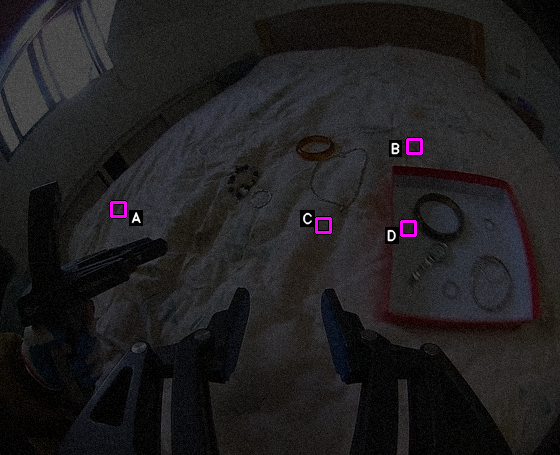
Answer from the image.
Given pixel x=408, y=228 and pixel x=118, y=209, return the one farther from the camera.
Pixel x=118, y=209 is further away.
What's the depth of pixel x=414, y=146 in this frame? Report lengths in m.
About 0.327 metres from the camera.
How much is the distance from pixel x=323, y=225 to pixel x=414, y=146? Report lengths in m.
roughly 0.250 metres
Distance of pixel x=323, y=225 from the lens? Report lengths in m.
Its depth is about 0.285 metres.
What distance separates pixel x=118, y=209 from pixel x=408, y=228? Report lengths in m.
0.674 metres
